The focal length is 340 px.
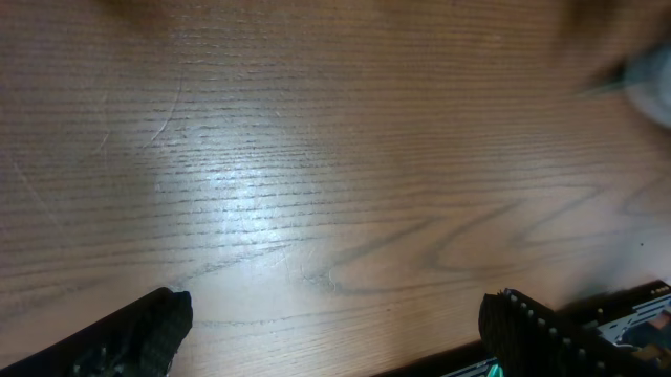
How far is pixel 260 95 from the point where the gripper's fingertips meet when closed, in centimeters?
11.3

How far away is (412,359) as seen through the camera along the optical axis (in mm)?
363

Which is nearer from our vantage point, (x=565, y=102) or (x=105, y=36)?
(x=105, y=36)

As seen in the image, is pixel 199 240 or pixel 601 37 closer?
pixel 199 240

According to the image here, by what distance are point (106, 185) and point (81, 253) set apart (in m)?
0.044

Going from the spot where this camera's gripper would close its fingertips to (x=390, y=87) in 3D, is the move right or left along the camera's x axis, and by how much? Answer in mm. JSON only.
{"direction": "right", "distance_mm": 30}

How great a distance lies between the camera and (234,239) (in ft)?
0.670

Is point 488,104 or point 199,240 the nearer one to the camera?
point 199,240

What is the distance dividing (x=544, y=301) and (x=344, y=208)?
327 millimetres

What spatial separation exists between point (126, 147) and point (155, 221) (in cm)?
4.4

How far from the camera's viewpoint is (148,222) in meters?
0.180

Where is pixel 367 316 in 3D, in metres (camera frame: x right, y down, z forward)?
(0.026, 0.110, 0.293)

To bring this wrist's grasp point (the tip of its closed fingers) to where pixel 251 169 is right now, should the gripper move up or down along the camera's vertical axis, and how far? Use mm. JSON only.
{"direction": "up", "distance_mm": 44}

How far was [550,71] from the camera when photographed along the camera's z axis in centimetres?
22.2

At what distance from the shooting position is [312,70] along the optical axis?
6.64 inches

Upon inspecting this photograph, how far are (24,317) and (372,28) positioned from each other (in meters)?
0.241

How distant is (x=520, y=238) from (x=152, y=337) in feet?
1.031

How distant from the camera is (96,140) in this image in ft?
0.497

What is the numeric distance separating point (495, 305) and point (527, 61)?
6.91 inches

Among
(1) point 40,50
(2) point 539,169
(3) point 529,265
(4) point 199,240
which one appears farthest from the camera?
(3) point 529,265

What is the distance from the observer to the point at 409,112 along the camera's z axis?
0.201m

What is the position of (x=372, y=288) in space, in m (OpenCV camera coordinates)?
(0.028, 0.080, 0.275)

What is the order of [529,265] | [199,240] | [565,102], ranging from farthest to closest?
[529,265] → [565,102] → [199,240]

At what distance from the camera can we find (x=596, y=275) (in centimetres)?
41.8

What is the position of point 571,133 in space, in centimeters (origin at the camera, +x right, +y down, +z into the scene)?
(18.2, -4.3, 26.2)

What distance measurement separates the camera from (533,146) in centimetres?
25.4

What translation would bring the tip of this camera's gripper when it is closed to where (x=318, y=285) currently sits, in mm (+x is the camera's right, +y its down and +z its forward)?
(-13, 37, 156)
